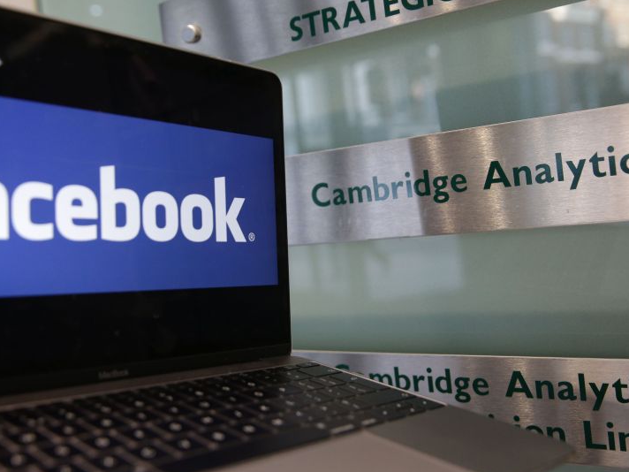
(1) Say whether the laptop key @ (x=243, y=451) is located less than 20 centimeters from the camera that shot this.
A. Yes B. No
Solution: B. No
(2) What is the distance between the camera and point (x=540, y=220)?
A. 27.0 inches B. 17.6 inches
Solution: A. 27.0 inches
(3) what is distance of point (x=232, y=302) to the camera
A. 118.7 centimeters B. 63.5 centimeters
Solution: B. 63.5 centimeters
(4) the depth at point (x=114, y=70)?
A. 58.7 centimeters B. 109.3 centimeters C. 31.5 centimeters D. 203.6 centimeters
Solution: A. 58.7 centimeters
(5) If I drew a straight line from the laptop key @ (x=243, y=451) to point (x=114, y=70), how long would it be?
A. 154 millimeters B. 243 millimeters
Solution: B. 243 millimeters
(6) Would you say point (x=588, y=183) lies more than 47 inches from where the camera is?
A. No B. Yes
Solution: A. No
